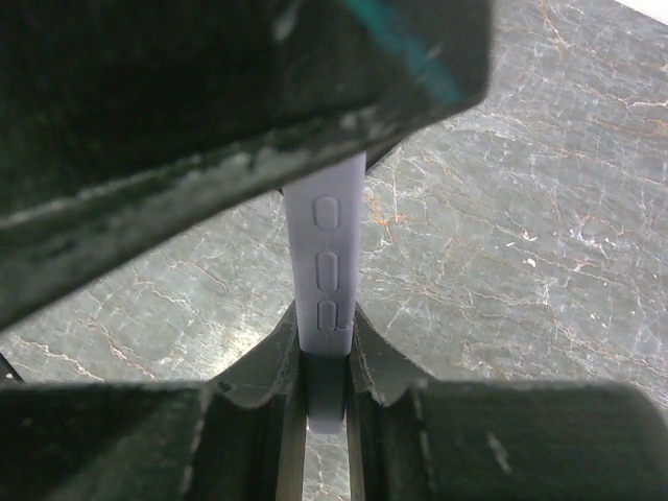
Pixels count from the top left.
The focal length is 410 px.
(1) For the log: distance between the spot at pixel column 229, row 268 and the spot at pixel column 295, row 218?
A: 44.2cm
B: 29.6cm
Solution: B
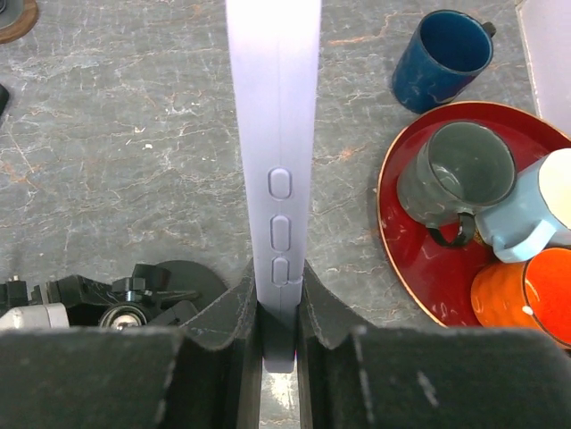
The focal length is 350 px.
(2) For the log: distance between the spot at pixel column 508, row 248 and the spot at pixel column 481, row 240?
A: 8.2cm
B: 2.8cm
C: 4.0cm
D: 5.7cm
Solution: D
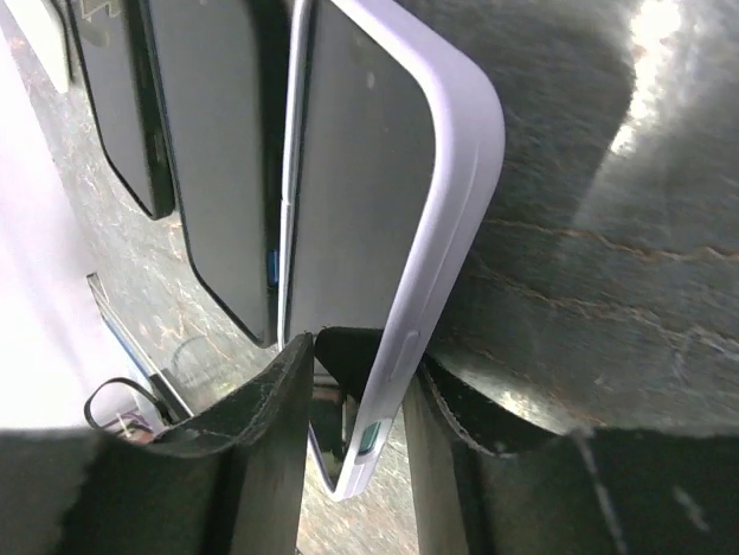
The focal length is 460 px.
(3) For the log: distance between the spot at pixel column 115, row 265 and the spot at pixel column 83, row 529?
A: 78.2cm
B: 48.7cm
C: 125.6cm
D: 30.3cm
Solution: B
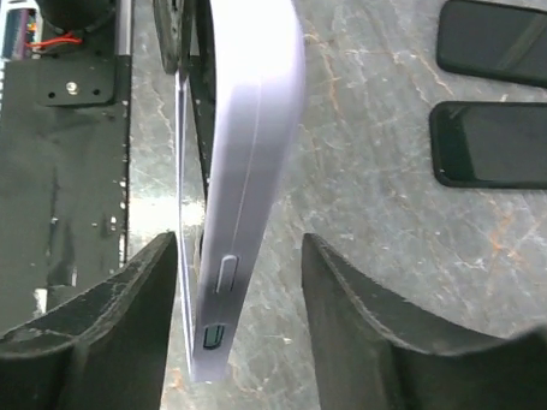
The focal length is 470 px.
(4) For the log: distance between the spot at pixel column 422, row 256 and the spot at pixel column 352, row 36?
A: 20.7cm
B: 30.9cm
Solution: A
